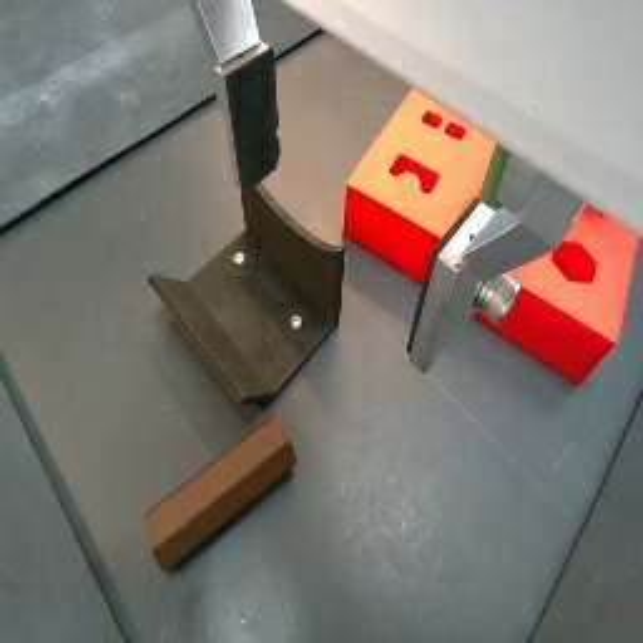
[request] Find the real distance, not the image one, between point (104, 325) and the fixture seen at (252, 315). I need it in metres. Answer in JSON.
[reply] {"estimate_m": 0.131}
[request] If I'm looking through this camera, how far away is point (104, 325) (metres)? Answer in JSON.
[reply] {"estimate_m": 0.342}
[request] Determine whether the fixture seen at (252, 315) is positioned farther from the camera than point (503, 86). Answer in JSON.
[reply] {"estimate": true}
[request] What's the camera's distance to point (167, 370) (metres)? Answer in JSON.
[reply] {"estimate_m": 0.323}
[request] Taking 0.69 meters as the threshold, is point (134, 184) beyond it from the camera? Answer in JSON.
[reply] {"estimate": false}
